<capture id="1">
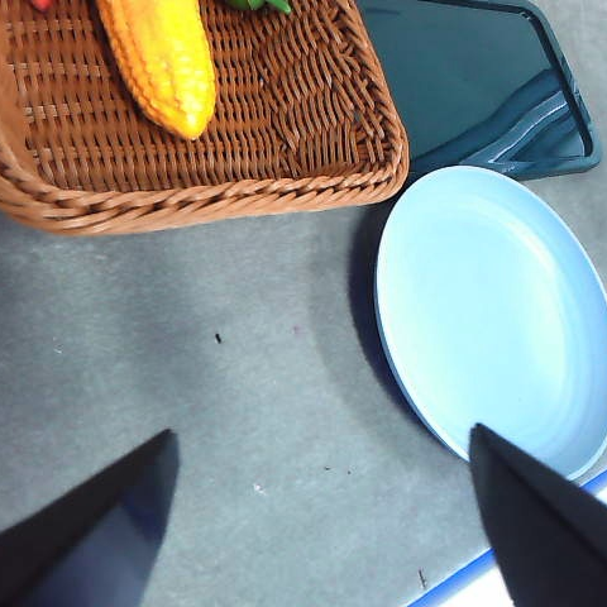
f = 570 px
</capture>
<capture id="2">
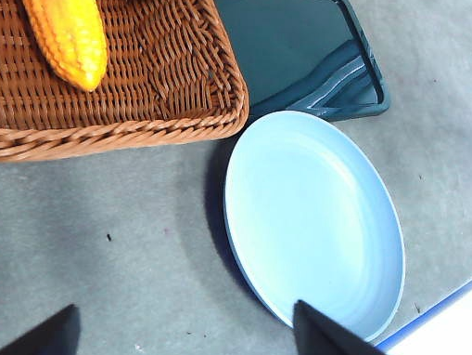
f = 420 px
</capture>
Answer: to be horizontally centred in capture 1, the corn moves right.
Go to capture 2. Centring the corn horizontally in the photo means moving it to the right.
